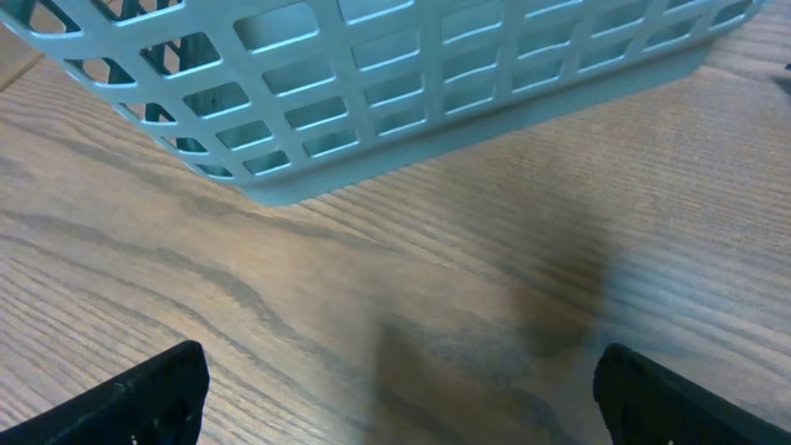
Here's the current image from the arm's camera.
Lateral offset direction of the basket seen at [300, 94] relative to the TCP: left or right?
Left.

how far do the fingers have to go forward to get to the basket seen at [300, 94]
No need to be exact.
0.10m.

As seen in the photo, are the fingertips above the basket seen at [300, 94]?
No.

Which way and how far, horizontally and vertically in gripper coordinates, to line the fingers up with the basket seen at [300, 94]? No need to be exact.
Left by 0.04m, up by 0.05m.

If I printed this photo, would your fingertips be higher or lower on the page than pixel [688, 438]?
Higher.

